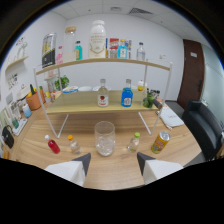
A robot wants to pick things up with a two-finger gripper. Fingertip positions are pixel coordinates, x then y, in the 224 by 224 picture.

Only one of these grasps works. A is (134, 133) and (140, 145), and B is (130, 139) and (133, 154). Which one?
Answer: A

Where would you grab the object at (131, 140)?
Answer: [[130, 138], [141, 141]]

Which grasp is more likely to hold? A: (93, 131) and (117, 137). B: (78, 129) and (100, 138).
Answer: A

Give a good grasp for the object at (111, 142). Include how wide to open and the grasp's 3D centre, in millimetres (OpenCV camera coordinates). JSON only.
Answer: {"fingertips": [[92, 134], [117, 133]], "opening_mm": 82, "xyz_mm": [-23, 70, 275]}

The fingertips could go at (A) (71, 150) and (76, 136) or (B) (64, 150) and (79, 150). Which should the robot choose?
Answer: A

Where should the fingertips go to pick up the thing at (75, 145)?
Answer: [[65, 142], [80, 144]]

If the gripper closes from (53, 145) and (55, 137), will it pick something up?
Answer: No

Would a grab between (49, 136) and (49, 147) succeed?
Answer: Yes

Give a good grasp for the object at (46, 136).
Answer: [[46, 144], [53, 138]]

